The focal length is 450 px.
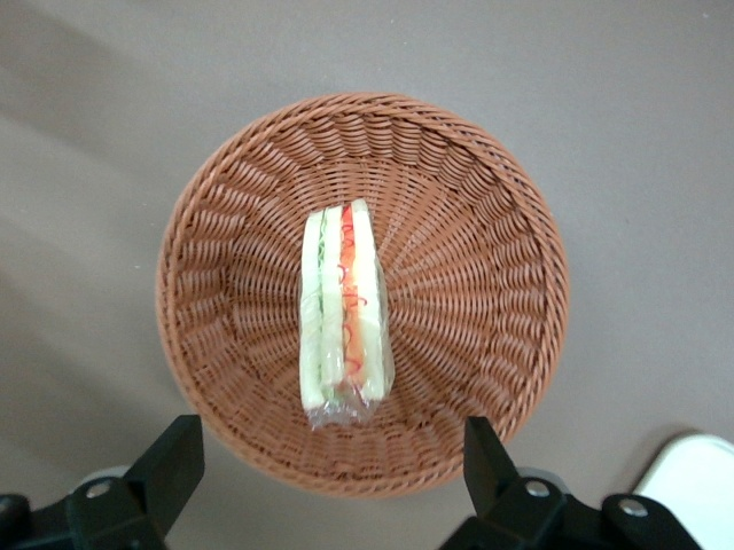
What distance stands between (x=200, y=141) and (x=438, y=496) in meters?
0.364

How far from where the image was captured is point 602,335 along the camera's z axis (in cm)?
36.8

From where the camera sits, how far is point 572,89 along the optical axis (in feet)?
1.122

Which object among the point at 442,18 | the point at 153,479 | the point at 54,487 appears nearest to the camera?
the point at 153,479

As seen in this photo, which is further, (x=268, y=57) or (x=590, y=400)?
(x=590, y=400)

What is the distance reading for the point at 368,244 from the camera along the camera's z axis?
11.79 inches

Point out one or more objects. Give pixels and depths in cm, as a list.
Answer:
- basket (482, 194): 32.5 cm

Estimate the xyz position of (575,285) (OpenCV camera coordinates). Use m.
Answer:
(0.168, 0.004, 0.363)

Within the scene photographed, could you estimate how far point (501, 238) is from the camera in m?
0.336

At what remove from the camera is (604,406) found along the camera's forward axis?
376 millimetres

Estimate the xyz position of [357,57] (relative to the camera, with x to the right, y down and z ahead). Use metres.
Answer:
(-0.010, -0.173, 0.344)

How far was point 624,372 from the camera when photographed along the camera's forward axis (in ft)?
1.220

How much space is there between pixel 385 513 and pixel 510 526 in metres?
0.345

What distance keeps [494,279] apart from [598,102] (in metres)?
0.158

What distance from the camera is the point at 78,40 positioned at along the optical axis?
0.349 meters

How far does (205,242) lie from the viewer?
1.095 feet

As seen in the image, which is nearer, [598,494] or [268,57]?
[268,57]

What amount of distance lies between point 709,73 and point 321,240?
0.320 meters
